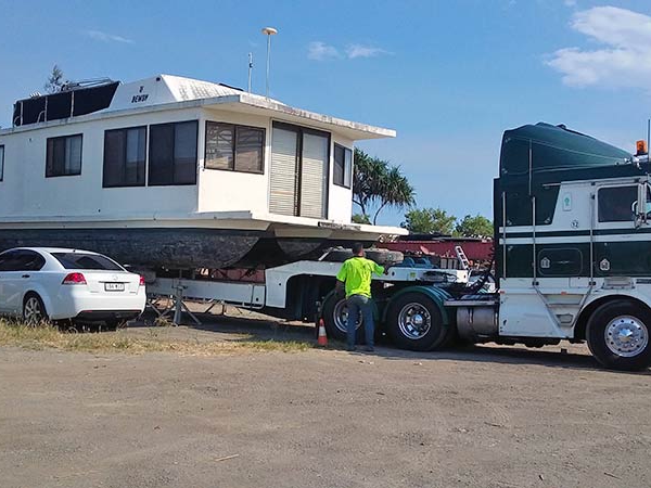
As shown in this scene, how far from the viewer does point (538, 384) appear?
9516 millimetres

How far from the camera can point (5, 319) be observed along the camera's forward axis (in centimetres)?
1391

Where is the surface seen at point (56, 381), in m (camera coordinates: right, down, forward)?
(-2.88, 1.47, 8.56)

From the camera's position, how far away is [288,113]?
587 inches

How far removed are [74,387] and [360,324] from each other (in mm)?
6286

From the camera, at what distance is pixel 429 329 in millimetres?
12910

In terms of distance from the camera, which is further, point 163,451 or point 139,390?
point 139,390

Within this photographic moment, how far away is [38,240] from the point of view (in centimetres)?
1763

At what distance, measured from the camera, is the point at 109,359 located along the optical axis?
10324 mm

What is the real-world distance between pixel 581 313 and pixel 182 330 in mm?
7215

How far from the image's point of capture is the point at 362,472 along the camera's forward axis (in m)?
5.49

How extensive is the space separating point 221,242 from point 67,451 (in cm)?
888

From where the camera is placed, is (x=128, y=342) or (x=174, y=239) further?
(x=174, y=239)

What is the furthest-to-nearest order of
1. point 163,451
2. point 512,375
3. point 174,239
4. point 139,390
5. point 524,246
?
point 174,239, point 524,246, point 512,375, point 139,390, point 163,451

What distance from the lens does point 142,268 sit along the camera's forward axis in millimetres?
16376

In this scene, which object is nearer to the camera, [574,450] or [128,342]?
[574,450]

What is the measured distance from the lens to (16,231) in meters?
18.2

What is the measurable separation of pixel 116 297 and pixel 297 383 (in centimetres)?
538

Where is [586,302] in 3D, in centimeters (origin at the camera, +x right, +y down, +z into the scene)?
(379, 84, 1150)

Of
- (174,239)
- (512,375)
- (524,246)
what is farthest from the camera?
(174,239)

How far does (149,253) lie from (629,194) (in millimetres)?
8810

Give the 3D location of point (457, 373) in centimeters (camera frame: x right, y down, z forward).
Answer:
(170, 167, 1023)

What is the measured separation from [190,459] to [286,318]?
9.49 metres
